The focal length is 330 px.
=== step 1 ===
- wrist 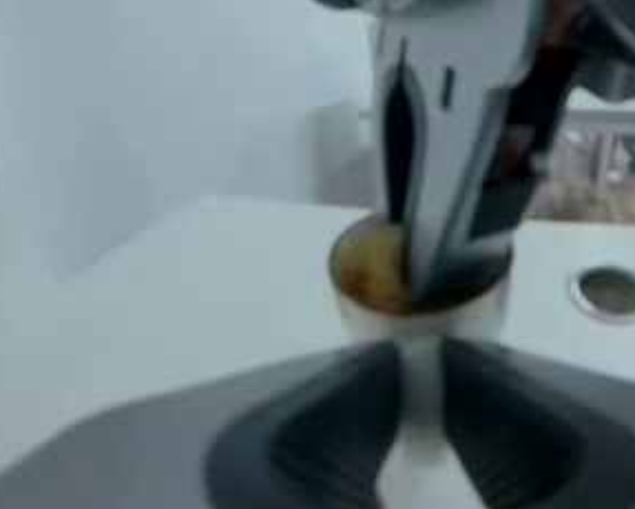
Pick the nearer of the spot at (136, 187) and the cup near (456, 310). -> cup near (456, 310)
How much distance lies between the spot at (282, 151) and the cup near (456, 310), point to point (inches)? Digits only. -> 34.3
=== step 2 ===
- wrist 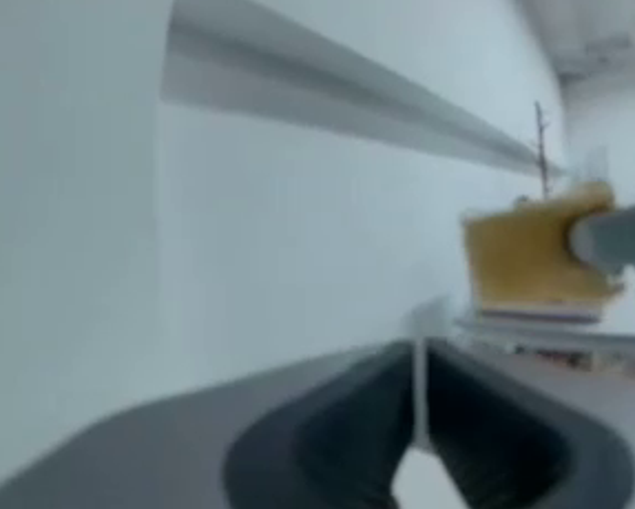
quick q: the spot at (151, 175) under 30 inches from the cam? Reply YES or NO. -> YES.
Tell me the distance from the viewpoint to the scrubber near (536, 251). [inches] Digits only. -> 5.8
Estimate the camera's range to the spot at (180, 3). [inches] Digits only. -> 16.5
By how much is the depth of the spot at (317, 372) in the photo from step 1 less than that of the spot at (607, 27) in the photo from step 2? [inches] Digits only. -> 86.6
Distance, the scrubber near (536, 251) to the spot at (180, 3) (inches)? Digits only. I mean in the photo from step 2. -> 22.3
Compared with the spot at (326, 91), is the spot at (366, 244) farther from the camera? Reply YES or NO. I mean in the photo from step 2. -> YES.
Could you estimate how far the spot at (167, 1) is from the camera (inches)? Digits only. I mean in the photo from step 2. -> 14.5
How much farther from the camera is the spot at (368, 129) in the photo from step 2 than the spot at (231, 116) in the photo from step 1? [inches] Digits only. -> 6.8
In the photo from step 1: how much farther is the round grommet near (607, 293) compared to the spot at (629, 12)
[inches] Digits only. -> 5.9
